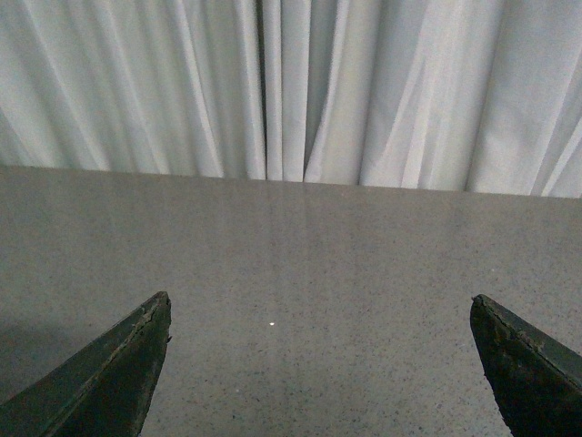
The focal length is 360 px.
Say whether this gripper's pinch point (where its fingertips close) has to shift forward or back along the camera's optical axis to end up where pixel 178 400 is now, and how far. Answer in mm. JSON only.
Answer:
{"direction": "forward", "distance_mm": 219}

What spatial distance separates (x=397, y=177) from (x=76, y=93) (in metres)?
0.62

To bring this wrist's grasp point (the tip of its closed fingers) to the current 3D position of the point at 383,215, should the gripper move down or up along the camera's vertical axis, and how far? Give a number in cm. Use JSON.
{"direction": "up", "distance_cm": 3.4}

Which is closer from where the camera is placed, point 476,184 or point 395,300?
point 395,300

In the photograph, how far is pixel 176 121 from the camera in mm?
687

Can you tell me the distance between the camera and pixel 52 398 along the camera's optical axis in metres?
0.06

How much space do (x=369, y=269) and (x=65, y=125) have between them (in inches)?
26.54

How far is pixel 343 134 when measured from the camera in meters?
0.63

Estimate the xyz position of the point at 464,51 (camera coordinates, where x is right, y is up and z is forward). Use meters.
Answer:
(0.254, 0.252, 0.527)

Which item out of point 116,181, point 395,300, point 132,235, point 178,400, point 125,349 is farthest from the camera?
point 116,181

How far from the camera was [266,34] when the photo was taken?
0.54 metres

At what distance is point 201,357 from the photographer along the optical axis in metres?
0.36

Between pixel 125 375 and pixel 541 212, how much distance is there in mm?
653

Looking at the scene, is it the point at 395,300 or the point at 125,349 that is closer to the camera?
the point at 125,349

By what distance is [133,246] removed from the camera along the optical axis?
1.713 feet

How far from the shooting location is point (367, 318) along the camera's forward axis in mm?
396

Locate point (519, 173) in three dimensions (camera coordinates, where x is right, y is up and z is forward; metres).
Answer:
(0.371, 0.080, 0.584)

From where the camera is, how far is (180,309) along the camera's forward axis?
41.4 cm

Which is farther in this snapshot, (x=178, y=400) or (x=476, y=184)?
(x=476, y=184)

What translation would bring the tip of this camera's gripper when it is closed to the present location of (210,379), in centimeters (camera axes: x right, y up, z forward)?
(-8.3, -12.4, 23.6)

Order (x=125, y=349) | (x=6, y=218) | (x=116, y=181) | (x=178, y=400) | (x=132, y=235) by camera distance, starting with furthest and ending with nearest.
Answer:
(x=116, y=181) > (x=6, y=218) > (x=132, y=235) > (x=178, y=400) > (x=125, y=349)

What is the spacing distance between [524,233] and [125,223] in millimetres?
606

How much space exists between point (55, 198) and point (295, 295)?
1.658 ft

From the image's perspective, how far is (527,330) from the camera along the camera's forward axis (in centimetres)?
8.1

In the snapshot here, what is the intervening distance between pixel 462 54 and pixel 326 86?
20.3 centimetres

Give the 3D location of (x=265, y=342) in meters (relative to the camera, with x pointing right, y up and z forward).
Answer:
(-0.027, -0.123, 0.371)

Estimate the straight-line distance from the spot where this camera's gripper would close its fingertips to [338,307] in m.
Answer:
0.32
